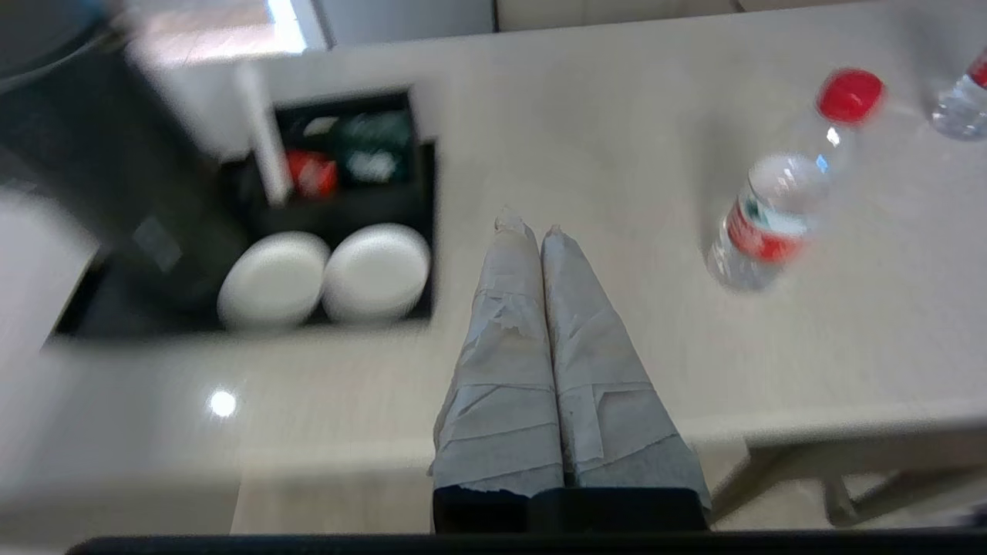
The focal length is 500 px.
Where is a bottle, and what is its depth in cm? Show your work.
Pixel: (769, 222)
Edge pixels: (733, 288), (852, 68)
Span in the image = sqrt((852 - 733)**2 + (288 - 68)**2) = 250 px
True span ~ 19.9 cm
Depth = focal length * true span / span in the image = 500 * 19.9 / 250 = 39.8 cm
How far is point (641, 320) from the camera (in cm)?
45.4
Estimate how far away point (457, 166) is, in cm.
57.8
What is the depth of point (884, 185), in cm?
52.9
